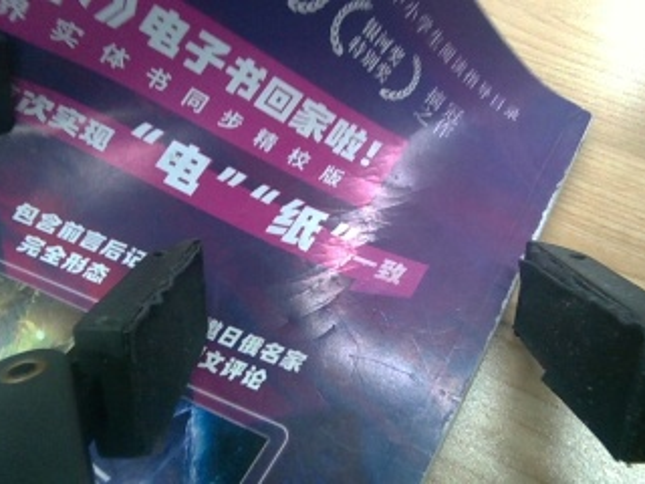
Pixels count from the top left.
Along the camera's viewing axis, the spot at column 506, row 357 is 10 cm out.
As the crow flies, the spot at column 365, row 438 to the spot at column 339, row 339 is 2 cm.
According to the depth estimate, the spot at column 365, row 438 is 9 cm from the camera.
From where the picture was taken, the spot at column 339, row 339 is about 9 cm away.
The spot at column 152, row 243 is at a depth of 10 cm.
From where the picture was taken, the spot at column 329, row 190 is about 10 cm away.
